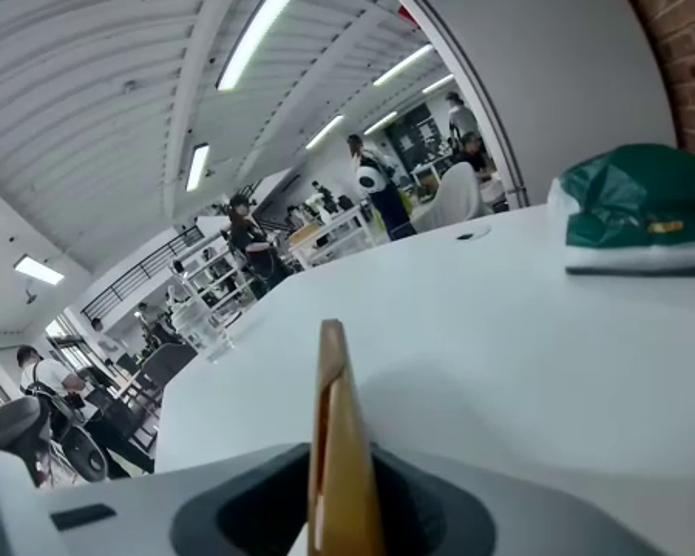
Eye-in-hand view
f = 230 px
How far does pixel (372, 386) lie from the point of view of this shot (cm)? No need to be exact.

Around 17cm

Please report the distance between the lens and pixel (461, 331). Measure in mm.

Around 178mm

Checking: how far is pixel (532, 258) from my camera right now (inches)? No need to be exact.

Around 8in

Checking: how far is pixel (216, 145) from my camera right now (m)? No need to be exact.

Around 3.38m

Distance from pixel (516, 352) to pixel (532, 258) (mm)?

Around 130mm

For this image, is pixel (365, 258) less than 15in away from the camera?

No

